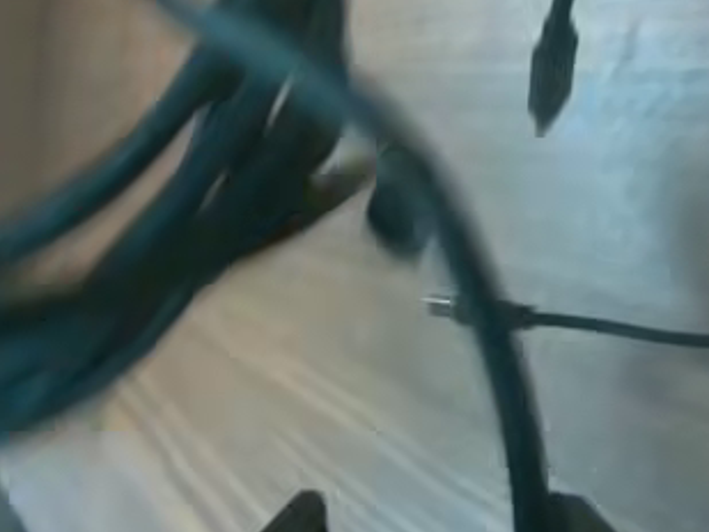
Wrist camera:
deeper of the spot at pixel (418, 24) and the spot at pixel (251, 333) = spot at pixel (251, 333)
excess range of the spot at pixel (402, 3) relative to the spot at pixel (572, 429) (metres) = 0.09
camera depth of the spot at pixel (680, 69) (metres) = 0.20
